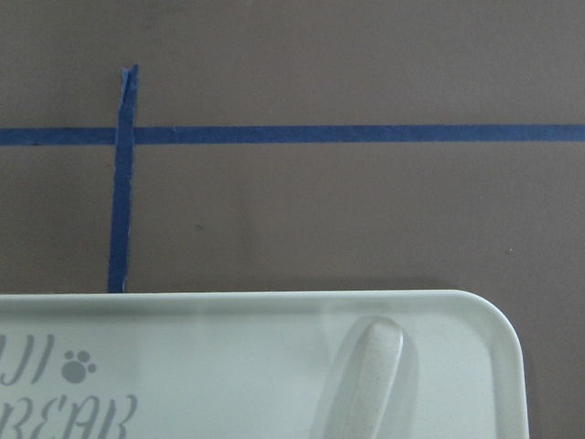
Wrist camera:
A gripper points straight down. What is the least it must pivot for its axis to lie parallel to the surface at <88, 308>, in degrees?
65 deg
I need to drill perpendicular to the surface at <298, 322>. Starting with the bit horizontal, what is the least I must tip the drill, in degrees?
89 deg
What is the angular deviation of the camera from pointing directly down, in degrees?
10 deg
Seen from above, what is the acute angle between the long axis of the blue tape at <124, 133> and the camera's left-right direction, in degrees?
89 deg
